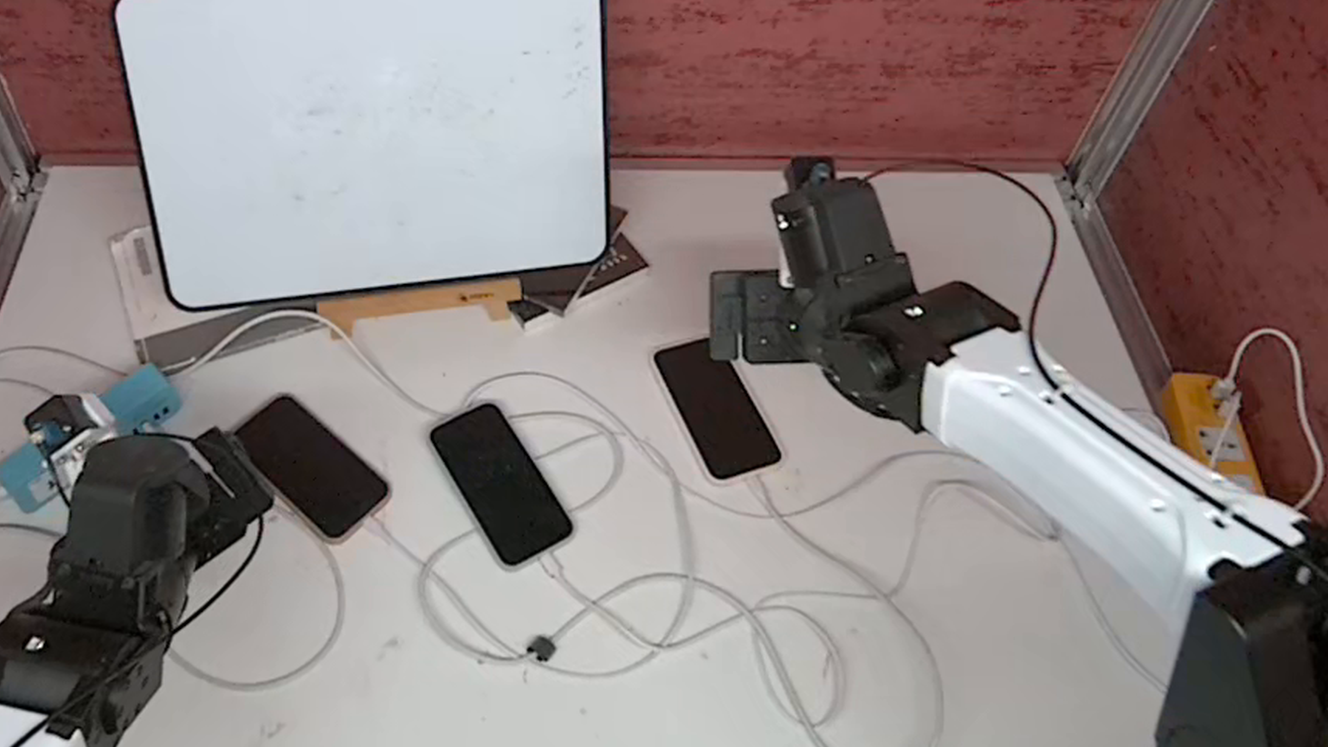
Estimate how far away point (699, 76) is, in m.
1.177
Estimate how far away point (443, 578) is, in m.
0.929
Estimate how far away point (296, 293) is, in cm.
103.4
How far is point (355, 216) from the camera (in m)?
1.022
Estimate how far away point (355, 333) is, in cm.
107.9
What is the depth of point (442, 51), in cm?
95.1
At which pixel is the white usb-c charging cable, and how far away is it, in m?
(337, 575), 0.935 m
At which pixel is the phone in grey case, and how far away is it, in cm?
(515, 507), 97.4 cm
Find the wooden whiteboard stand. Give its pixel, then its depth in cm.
(437, 298), 105.4 cm
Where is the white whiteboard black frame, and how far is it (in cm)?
(337, 129), 99.2 cm
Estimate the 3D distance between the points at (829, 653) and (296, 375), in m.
0.522
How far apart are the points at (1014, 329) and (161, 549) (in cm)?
48.8
